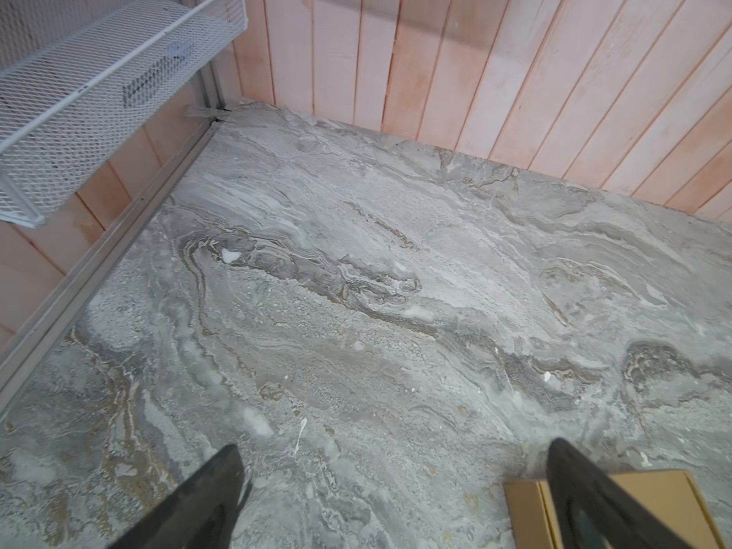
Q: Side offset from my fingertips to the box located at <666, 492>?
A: 23.2 cm to the right
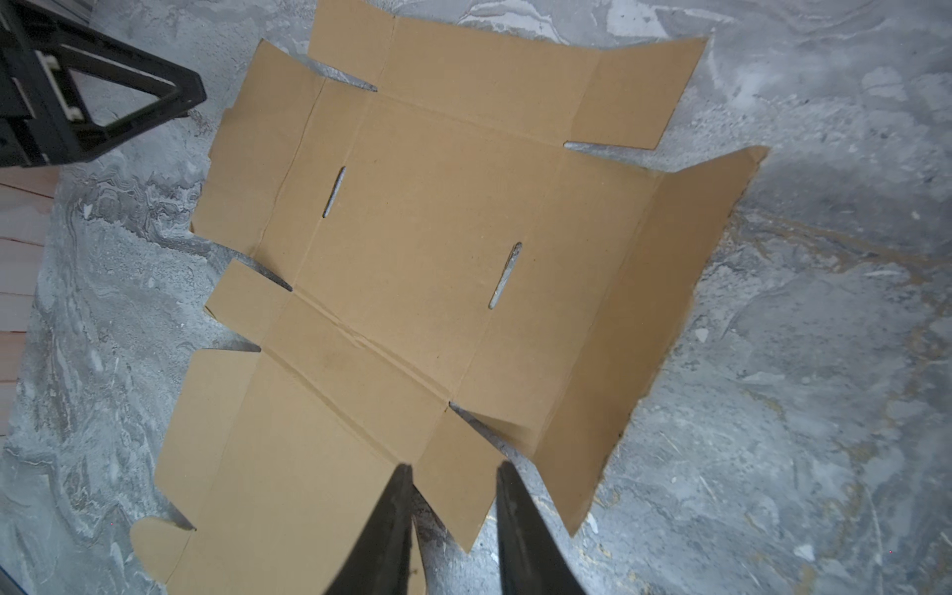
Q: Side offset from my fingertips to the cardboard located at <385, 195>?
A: 4.5 cm to the left
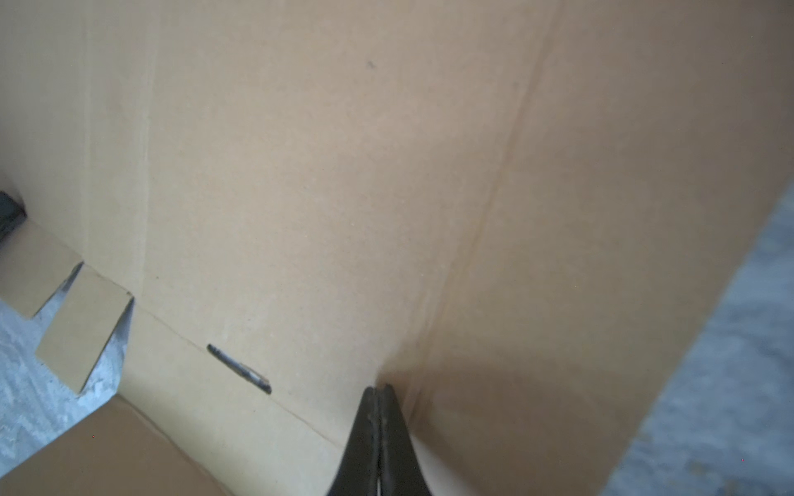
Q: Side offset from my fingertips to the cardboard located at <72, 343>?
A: 17.6 cm to the left
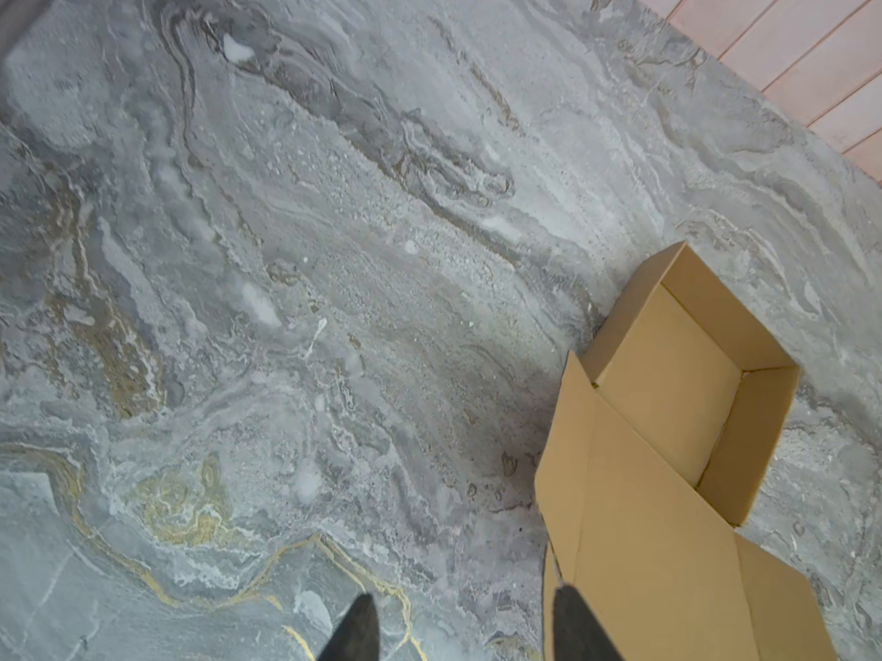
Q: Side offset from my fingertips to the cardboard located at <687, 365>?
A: 20.7 cm to the right
